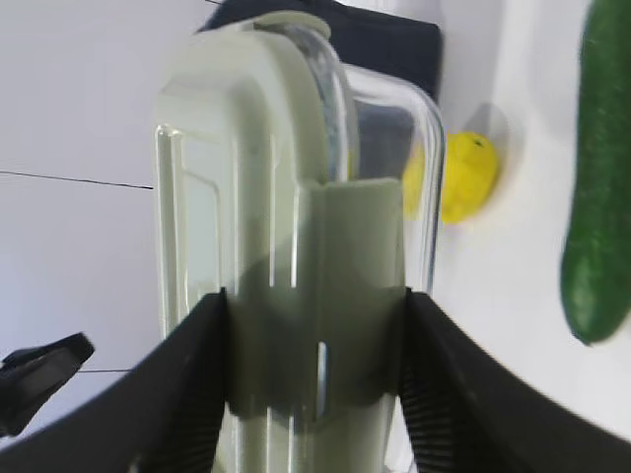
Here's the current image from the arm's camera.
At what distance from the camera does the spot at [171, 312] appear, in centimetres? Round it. 16 cm
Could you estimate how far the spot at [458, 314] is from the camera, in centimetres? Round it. 36 cm
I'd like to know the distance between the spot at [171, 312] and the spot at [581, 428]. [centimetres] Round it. 12 cm
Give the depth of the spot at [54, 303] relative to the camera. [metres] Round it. 0.79 m
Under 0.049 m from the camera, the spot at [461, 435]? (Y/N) N
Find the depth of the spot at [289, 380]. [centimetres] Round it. 10 cm
